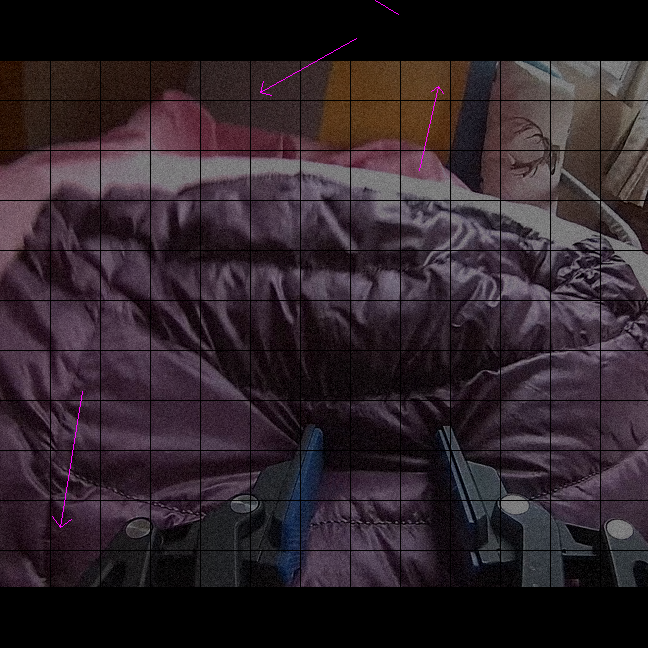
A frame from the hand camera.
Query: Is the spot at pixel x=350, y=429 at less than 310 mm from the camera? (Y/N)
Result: Y
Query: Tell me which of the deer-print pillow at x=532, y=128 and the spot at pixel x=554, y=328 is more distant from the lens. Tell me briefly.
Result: The deer-print pillow at x=532, y=128 sits farther back.
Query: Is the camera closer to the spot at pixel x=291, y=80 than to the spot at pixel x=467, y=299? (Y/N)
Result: N
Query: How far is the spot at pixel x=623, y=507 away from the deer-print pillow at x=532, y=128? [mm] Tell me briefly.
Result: Approximately 1060 mm.
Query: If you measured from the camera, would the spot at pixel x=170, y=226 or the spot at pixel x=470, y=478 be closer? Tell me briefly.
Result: Should be the spot at pixel x=470, y=478.
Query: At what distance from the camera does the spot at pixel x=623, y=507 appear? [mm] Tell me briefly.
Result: About 89 mm from the camera.
